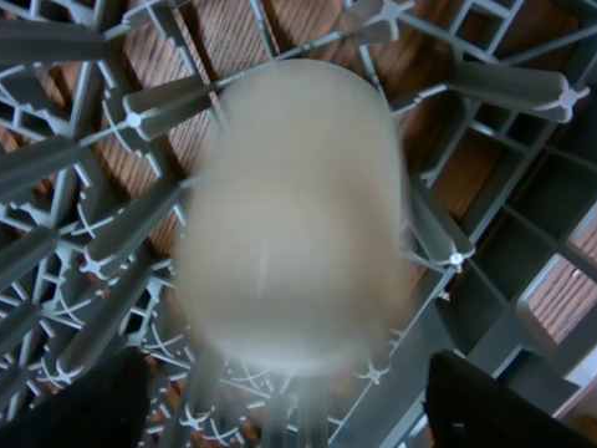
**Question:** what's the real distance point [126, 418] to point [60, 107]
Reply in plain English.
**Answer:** A straight line from point [126, 418] to point [60, 107] would be 164 mm long.

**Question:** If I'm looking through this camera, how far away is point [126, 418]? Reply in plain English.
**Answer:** From the viewpoint of this photo, point [126, 418] is 82 mm away.

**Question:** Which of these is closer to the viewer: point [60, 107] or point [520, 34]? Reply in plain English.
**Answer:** Weighing point [60, 107] against point [520, 34] for camera distance, the nearer is point [520, 34].

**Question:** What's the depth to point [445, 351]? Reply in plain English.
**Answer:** The camera is separated from point [445, 351] by 90 mm.

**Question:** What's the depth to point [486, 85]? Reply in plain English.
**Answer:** The camera's distance to point [486, 85] comes out to 146 mm.

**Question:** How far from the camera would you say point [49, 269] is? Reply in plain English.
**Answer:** Seen from the camera, point [49, 269] lies at a depth of 221 mm.

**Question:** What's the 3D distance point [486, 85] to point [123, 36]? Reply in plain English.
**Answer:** The Euclidean distance from point [486, 85] to point [123, 36] measures 155 mm.

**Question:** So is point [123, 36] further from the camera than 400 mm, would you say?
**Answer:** Nope

